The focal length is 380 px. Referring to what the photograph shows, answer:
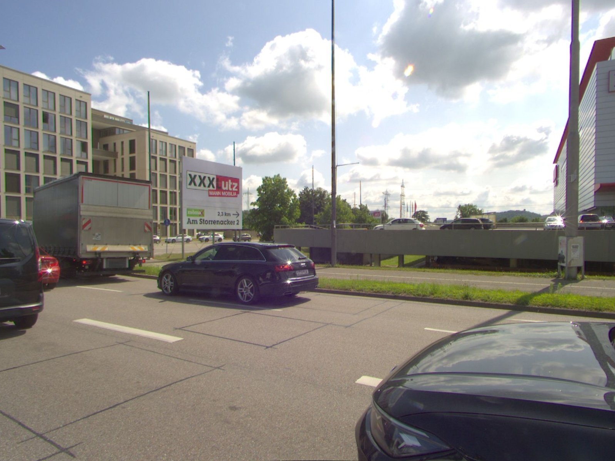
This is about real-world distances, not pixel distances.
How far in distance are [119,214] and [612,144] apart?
227 ft

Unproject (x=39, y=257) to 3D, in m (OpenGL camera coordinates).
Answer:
(-4.41, -0.44, -6.29)

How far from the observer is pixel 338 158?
54.3ft

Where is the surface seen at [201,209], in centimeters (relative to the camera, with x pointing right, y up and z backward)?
(-668, 124, -2384)

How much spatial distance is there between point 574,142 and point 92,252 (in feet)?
52.6

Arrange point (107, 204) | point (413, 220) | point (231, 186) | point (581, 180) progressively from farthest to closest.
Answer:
point (413, 220) → point (231, 186) → point (107, 204) → point (581, 180)

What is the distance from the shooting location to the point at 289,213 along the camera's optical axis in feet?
129

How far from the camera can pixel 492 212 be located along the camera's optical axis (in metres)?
62.6

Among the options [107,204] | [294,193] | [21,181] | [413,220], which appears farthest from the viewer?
[21,181]

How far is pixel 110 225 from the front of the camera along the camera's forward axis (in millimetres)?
13764

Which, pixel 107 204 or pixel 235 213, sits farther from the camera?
pixel 235 213

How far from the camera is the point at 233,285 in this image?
904 cm

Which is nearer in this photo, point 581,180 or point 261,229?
point 581,180

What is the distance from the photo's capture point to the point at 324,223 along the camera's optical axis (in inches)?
1980

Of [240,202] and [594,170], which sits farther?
[594,170]

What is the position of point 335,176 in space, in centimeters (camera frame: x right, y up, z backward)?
(122, 227, -1653)

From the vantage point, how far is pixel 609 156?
5675cm

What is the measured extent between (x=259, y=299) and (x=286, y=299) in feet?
3.28

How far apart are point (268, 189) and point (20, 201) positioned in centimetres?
4797

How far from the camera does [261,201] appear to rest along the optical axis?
37.8 m

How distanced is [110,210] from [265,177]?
2509 cm

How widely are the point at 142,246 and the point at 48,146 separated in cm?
6501

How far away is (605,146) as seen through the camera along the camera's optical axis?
57002 millimetres
